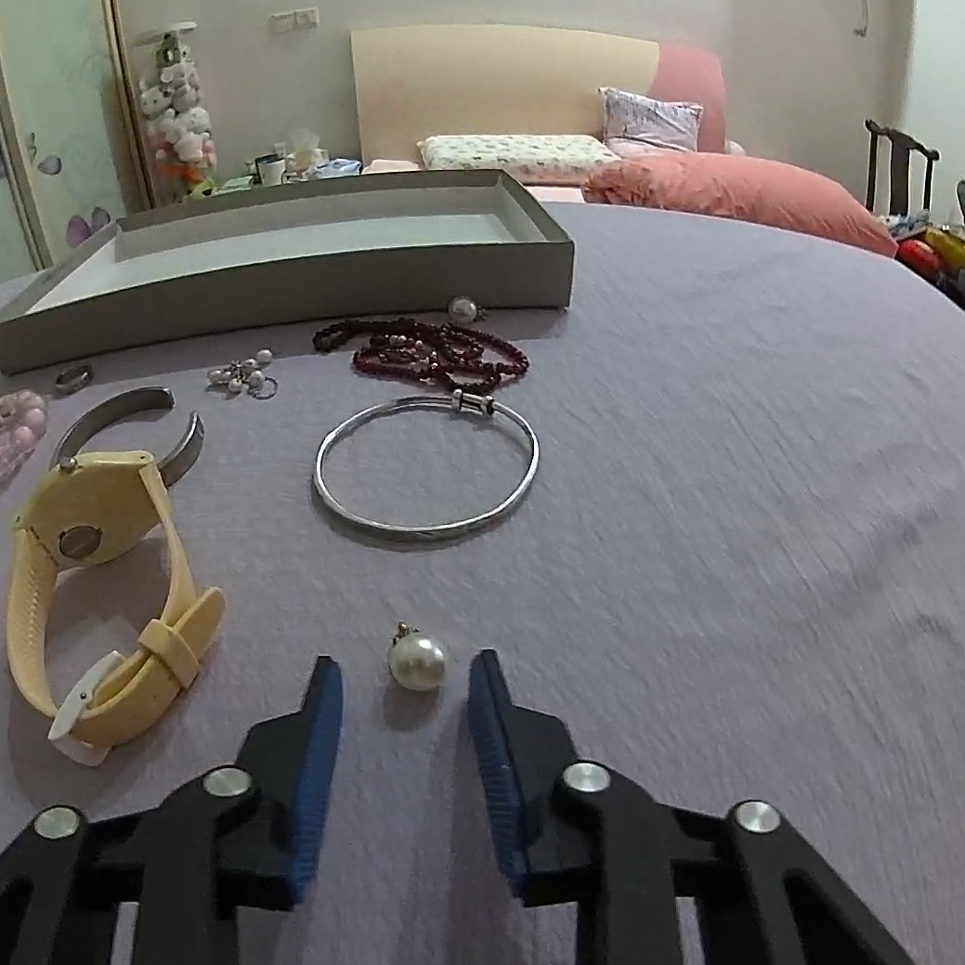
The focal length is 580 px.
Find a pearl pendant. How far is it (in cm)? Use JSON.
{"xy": [415, 660], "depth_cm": 12.1}
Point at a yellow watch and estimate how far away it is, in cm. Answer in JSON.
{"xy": [95, 505], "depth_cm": 14.2}
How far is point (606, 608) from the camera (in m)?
0.138
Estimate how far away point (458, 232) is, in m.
0.352
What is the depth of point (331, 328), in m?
0.247
